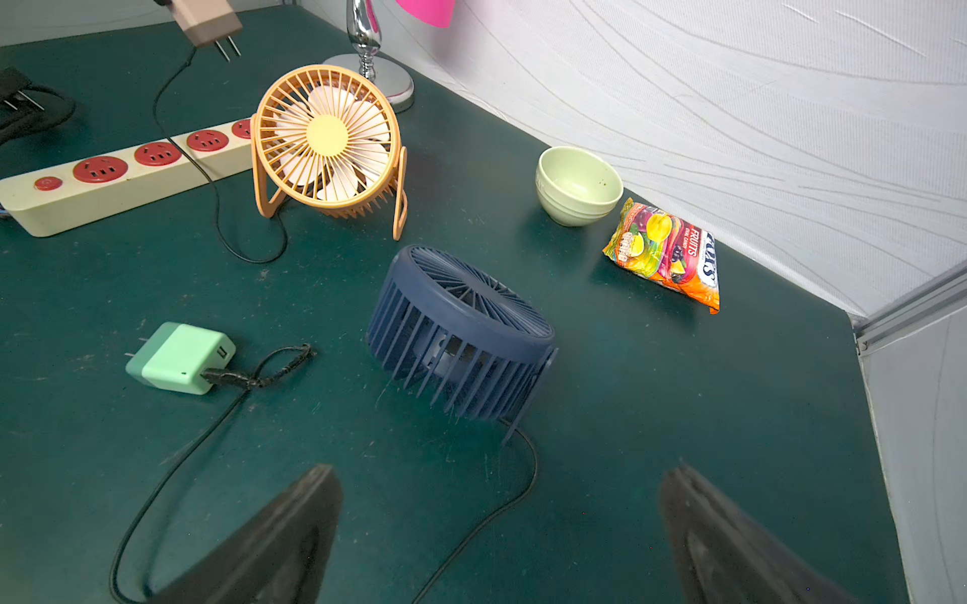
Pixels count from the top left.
What lateral correction lines the TCP up with the orange desk fan?
Something like 17.4 centimeters to the left.
Along the gripper's pointing direction, how far is the fingertip plane from the orange desk fan?
Approximately 30.5 centimeters.
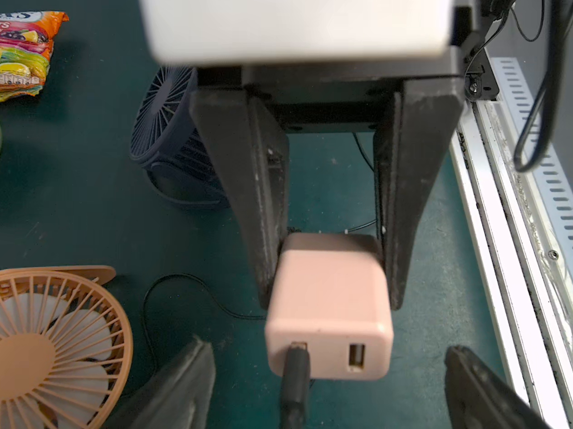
What lateral correction lines the TCP up with the orange desk fan?
Something like 20.3 centimeters to the left.
Along the gripper's pointing direction, how far is the fingertip plane from the orange desk fan?
Approximately 6.9 centimeters.
